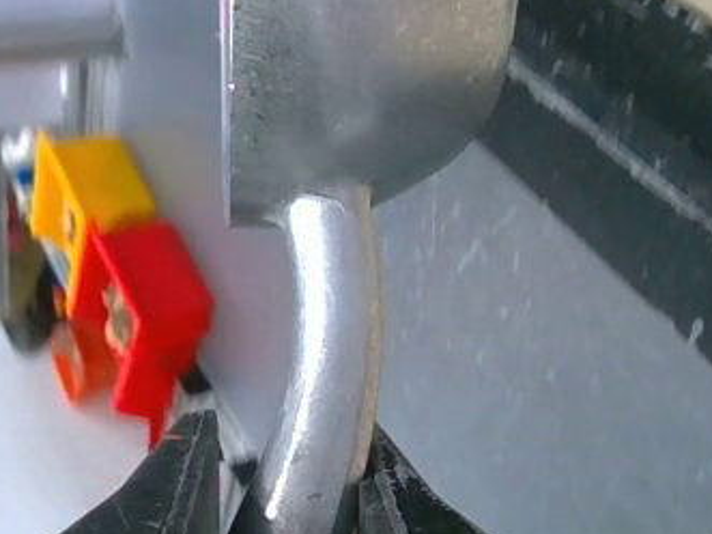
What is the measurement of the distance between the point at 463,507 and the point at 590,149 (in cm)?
24.3

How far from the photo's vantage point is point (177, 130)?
2.648 ft

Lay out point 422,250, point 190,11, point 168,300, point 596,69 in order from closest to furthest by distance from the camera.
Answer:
point 596,69
point 422,250
point 190,11
point 168,300

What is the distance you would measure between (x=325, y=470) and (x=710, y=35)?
12.51 inches

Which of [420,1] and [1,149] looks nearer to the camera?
[420,1]

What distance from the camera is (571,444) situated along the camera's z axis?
0.475 metres

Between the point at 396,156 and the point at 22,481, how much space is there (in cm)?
286.9

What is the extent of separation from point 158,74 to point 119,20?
0.088 metres

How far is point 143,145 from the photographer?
0.879 meters

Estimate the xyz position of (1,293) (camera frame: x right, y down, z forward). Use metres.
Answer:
(-0.724, 0.054, 1.851)

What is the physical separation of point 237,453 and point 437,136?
0.739 metres

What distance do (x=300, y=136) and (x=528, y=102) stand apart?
358mm

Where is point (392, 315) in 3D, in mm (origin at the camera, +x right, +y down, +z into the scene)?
(21, 31, 586)

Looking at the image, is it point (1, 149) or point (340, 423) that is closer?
point (340, 423)

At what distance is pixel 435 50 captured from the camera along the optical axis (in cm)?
11.5

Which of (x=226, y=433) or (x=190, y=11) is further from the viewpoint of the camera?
(x=226, y=433)

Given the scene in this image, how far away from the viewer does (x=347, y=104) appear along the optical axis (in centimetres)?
11.4

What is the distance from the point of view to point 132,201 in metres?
0.862

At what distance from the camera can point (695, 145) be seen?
0.388 metres

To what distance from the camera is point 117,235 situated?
2.681 ft

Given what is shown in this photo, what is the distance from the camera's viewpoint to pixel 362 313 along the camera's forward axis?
0.119 metres

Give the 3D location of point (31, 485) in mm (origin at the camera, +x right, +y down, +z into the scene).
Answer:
(-982, 657, 2721)

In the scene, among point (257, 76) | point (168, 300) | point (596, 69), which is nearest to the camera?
point (257, 76)
